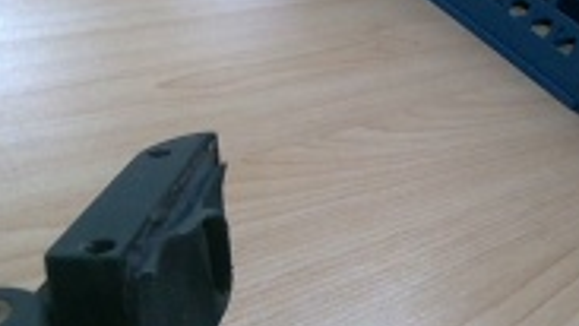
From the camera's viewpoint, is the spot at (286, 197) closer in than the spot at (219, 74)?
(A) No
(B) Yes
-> (B) Yes
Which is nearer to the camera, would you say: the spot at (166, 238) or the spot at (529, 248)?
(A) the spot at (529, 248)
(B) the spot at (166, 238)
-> (B) the spot at (166, 238)
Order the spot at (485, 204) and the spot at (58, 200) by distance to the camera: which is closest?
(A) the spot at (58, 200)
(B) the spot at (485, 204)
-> (A) the spot at (58, 200)
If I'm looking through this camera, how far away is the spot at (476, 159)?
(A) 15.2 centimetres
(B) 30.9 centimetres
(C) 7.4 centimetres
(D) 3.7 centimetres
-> (B) 30.9 centimetres
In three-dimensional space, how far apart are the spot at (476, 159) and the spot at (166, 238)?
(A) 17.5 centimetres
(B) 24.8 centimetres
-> (B) 24.8 centimetres
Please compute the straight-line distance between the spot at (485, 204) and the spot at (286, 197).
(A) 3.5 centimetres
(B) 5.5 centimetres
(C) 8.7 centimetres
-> (C) 8.7 centimetres
